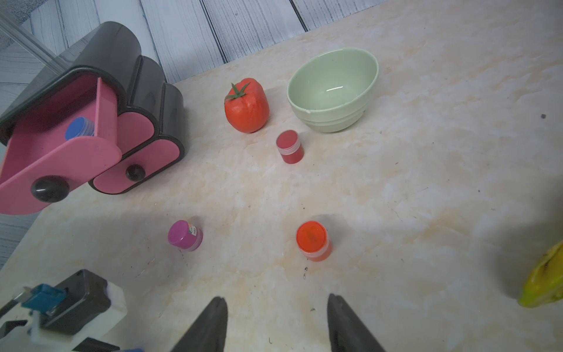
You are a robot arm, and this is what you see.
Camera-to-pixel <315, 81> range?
29.3 cm

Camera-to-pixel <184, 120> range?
43.6 cm

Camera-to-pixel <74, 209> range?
43.4 cm

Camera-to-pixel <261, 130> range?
34.0 cm

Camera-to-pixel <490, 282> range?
15.9 cm

